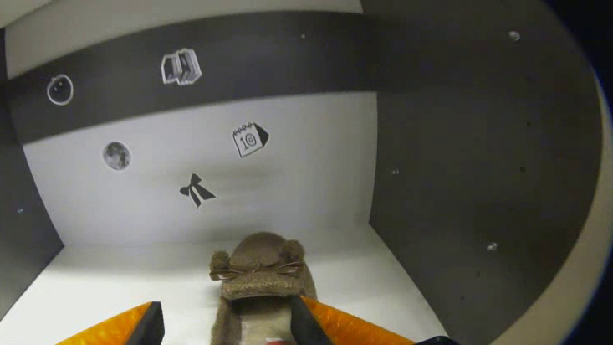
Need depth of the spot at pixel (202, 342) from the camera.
Approx. 185 mm

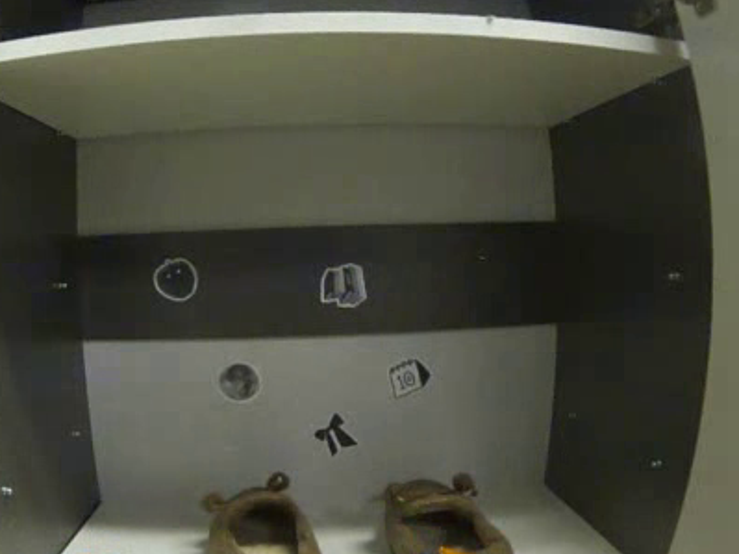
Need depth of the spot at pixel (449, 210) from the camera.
Approx. 601 mm

